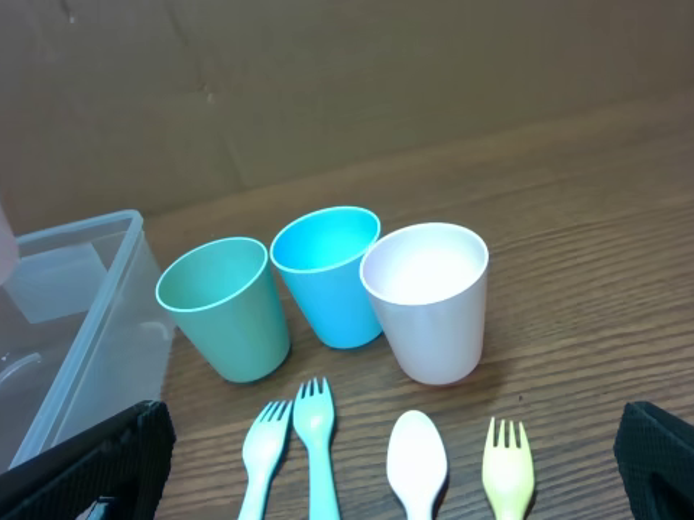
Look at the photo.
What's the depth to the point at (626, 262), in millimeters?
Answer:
348 millimeters.
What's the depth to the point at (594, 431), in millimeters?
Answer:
247 millimeters.
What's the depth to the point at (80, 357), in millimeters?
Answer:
278 millimeters.
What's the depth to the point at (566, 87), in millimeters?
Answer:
586 millimeters.
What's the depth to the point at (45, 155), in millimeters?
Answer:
582 millimeters.
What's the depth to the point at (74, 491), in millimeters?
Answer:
72 millimeters.
